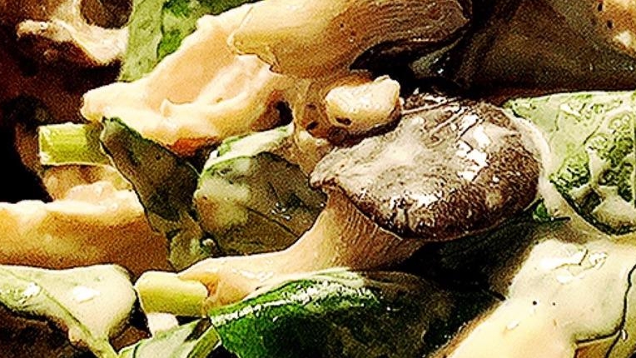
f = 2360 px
Could you estimate how far the dark brown mushroom cap @ (436,169) is from the camera (cm)?

21.1 centimeters

Which one is closer up, the surface at (0,144) or the surface at (490,350)?

the surface at (490,350)

Along the viewing direction, how far away is the surface at (454,148) (cm)?

21.4 centimeters

The surface at (490,350) from the dark brown mushroom cap @ (436,169), distance (cm)?

1.7 centimeters

I'd like the distance from the camera to the surface at (67,290). Answer in cm.

23.3 centimeters

Between the surface at (0,144) and the surface at (67,290), how far is it (cm)?

3.4 centimeters

